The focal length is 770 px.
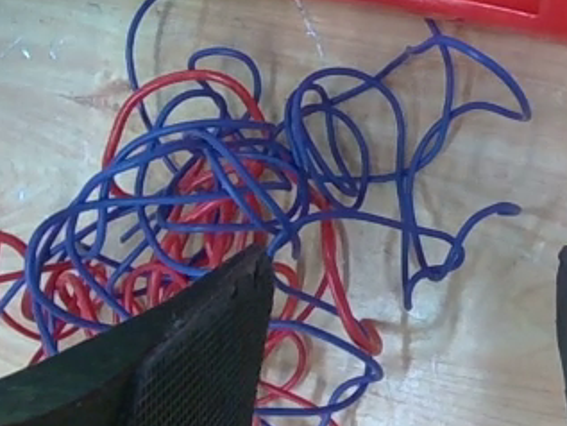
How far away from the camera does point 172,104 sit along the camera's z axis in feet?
0.75

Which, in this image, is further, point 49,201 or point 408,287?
point 49,201

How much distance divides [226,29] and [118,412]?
164 mm

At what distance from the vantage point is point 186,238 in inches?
9.03

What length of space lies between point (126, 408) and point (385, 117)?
13.6 centimetres

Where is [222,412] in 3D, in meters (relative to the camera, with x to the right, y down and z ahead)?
(-0.008, 0.029, 0.118)

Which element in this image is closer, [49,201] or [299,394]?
[299,394]

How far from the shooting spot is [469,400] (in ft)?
0.64

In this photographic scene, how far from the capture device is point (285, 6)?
22.0cm

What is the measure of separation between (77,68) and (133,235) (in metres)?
0.06

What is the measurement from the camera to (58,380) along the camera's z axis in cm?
9.0

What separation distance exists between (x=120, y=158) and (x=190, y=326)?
0.12 m

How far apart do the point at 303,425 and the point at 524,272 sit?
76 millimetres

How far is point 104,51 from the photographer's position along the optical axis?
0.25m

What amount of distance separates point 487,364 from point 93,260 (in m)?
0.12

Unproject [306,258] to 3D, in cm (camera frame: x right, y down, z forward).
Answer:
(0.7, 1.2, 21.6)

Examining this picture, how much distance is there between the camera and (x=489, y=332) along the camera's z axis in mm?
192

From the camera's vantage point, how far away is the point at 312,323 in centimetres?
21.7

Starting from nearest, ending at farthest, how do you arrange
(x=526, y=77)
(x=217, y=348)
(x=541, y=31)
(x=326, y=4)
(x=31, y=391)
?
(x=31, y=391) → (x=217, y=348) → (x=541, y=31) → (x=526, y=77) → (x=326, y=4)

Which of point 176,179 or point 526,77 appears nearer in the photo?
point 526,77

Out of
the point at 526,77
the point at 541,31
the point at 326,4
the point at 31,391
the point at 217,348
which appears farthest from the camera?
the point at 326,4

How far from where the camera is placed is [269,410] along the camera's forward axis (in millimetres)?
219

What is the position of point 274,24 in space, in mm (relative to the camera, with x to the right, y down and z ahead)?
(-2, -54, 222)
